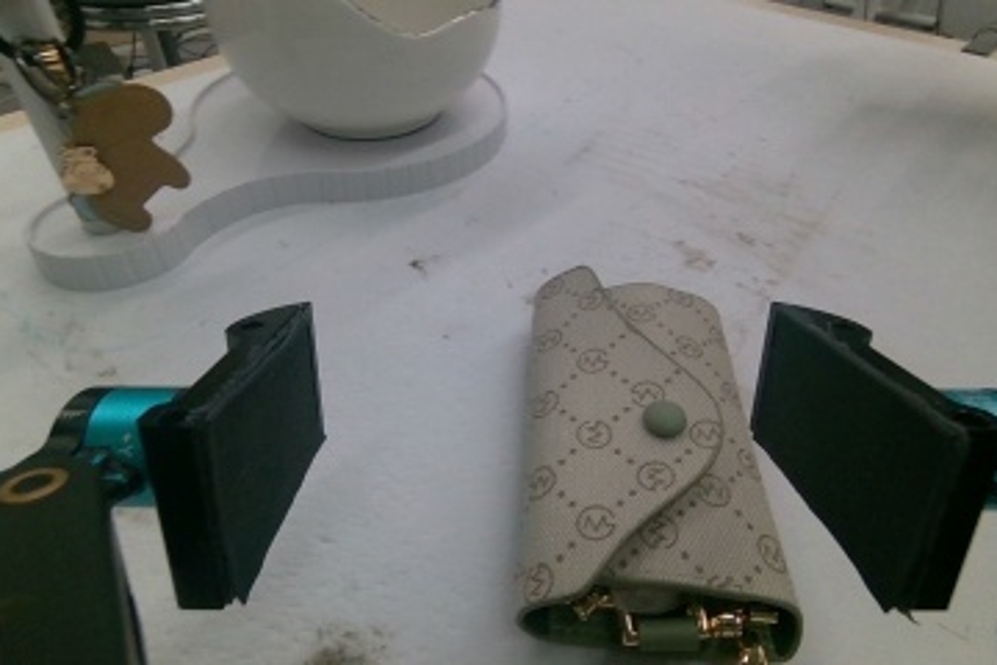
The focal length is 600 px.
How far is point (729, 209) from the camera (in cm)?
28.7
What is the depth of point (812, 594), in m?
0.15
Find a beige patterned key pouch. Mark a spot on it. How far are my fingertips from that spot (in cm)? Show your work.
Where the fingertips would meet: pixel (536, 372), depth ≈ 11.4 cm
Beige patterned key pouch: pixel (654, 563), depth ≈ 13.0 cm
Forward = object depth - fingertip depth = 13.0 - 11.4 = 1.6 cm
Right of the fingertips ≈ 2.7 cm
Down from the fingertips ≈ 4.3 cm
Distance = √(forward² + right² + down²) = √(1.6² + 2.7² + 4.3²) = 5.3 cm
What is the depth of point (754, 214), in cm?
28.5
